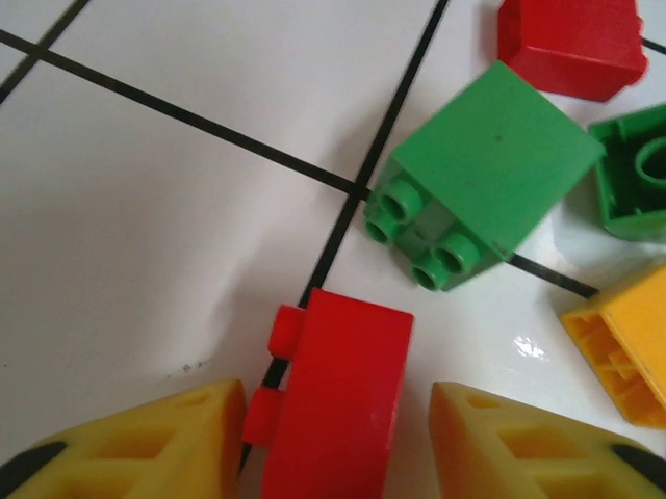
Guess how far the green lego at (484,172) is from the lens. about 8.4cm
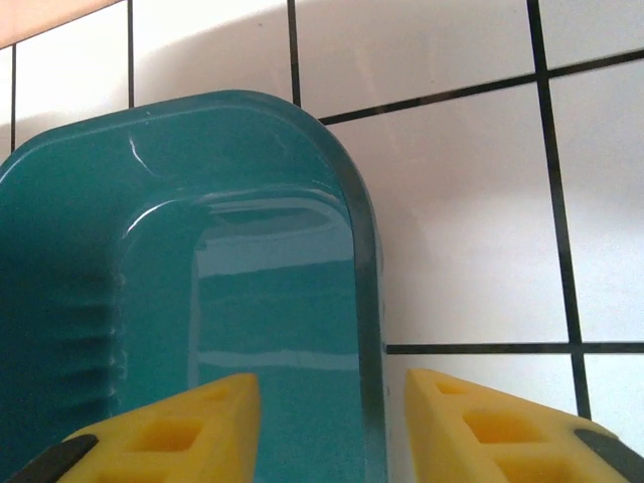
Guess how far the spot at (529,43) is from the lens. about 14.8cm
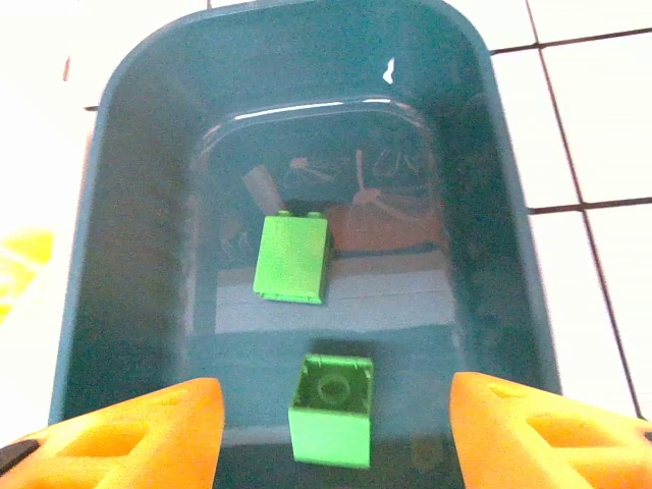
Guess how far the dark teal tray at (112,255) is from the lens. about 16.5cm
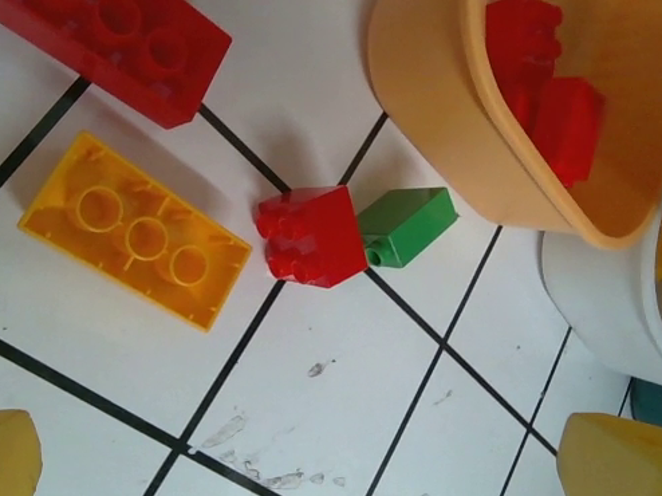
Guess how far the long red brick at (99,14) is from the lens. about 14.1cm
